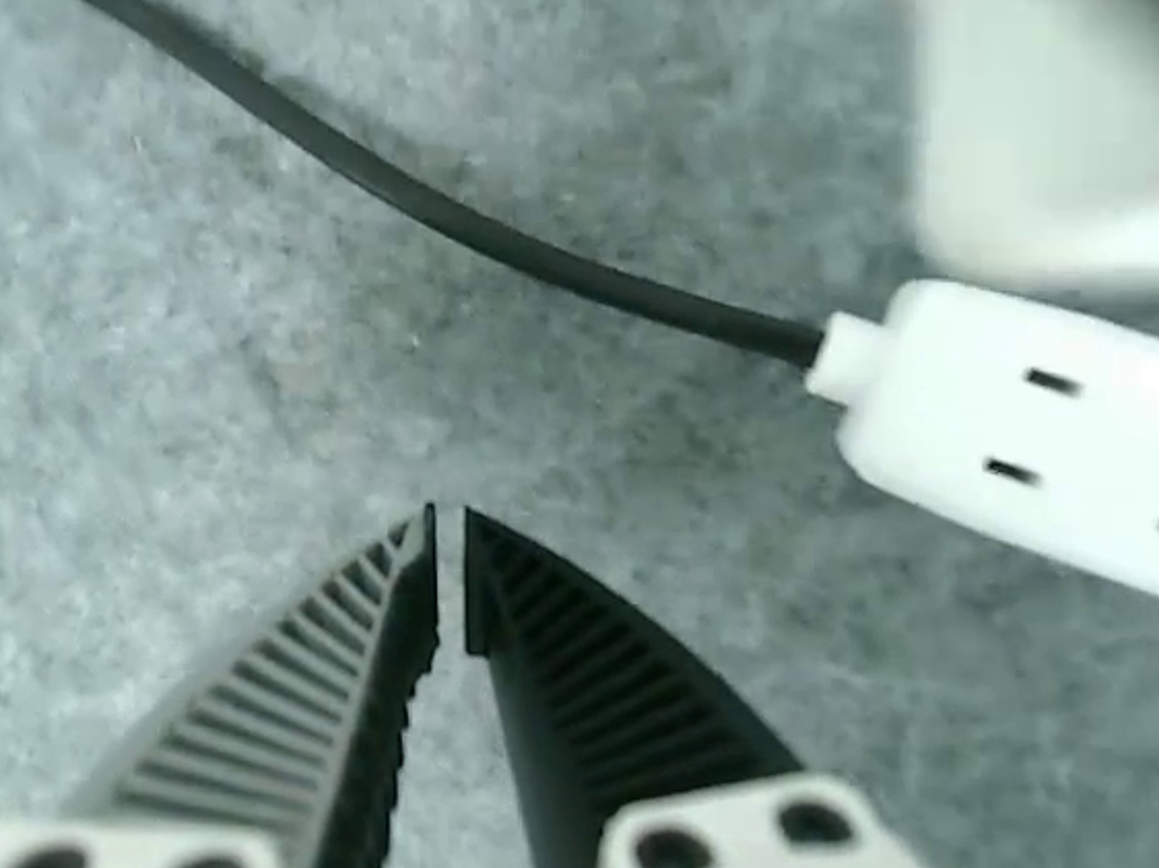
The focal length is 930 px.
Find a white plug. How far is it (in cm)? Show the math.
Location: (1050, 427)
Edges: (995, 537), (1070, 312)
Size in pixels = √((1070 − 995)² + (537 − 312)²) = 237 px
Physical size ≈ 2.9 cm
Depth = focal length × physical size ÷ size in pixels = 930 × 2.9 ÷ 237 = 11.4 cm
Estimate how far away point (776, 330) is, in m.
0.137
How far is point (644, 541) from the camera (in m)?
0.147
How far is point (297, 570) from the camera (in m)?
0.160
